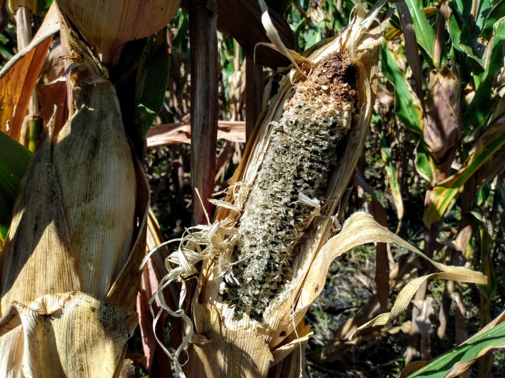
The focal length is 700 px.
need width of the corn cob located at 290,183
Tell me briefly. 0.043 metres or so.
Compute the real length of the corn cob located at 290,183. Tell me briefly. Probably 0.187 metres.
